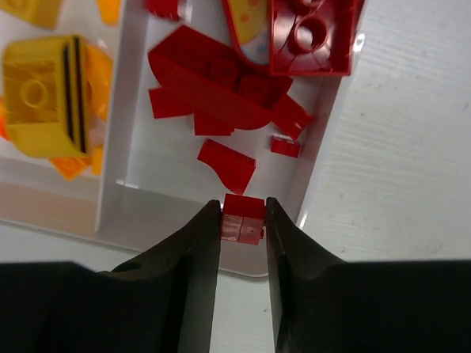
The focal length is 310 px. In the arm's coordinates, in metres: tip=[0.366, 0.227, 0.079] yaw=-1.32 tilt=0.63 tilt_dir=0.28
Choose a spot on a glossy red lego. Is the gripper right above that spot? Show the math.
Glossy red lego: pixel (313, 5)
Spot straight below the gripper: (243, 205)
Error right in the image ≈ 0.029 m
Error up in the image ≈ 0.084 m
Image right, in the arm's axes = (cos(yaw), sin(yaw)) = (cos(-1.32), sin(-1.32)) = (0.248, -0.969)
Image up, in the arm's axes = (-sin(yaw), cos(yaw)) = (0.969, 0.248)
Move = error right × image right + error up × image up = 0.029 × (0.248, -0.969) + 0.084 × (0.969, 0.248) = (0.089, -0.007) m
Goal = tip + move = (0.366, 0.227) + (0.089, -0.007) = (0.455, 0.220) m
Length of the move = √(0.089² + (-0.007)²) = 0.089 m
Lined up (within 0.02 m)? 0.089 ≥ 0.02, so no
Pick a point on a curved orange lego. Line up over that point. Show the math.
Curved orange lego: pixel (99, 62)
Spot straight below the gripper: (243, 205)
Error right in the image ≈ -0.077 m
Error up in the image ≈ 0.069 m
Image right, in the arm's axes = (cos(yaw), sin(yaw)) = (cos(-1.32), sin(-1.32)) = (0.248, -0.969)
Image up, in the arm's axes = (-sin(yaw), cos(yaw)) = (0.969, 0.248)
Move = error right × image right + error up × image up = -0.077 × (0.248, -0.969) + 0.069 × (0.969, 0.248) = (0.048, 0.092) m
Goal = tip + move = (0.366, 0.227) + (0.048, 0.092) = (0.414, 0.319) m
Length of the move = √(0.048² + 0.092²) = 0.104 m
Lined up before moving (within 0.02 m)? 0.104 ≥ 0.02, so no
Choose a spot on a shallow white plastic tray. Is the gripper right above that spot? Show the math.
Shallow white plastic tray: pixel (153, 186)
Spot straight below the gripper: (243, 205)
Error right in the image ≈ -0.059 m
Error up in the image ≈ -0.004 m
Image right, in the arm's axes = (cos(yaw), sin(yaw)) = (cos(-1.32), sin(-1.32)) = (0.248, -0.969)
Image up, in the arm's axes = (-sin(yaw), cos(yaw)) = (0.969, 0.248)
Move = error right × image right + error up × image up = -0.059 × (0.248, -0.969) + (-0.004) × (0.969, 0.248) = (-0.019, 0.056) m
Goal = tip + move = (0.366, 0.227) + (-0.019, 0.056) = (0.347, 0.283) m
Length of the move = √((-0.019)² + 0.056²) = 0.059 m
Lined up (within 0.02 m)? 0.059 ≥ 0.02, so no
